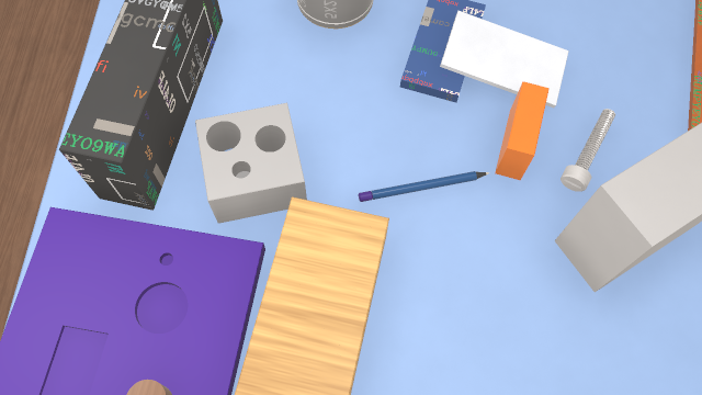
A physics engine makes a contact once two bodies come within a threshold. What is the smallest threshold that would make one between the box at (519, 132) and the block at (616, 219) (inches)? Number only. 2.3
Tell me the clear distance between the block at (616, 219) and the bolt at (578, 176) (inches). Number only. 0.8
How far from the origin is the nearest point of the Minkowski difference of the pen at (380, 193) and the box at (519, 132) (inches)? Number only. 0.2
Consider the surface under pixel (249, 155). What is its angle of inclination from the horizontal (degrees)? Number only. 1
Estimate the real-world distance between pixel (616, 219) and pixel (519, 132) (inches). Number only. 4.6
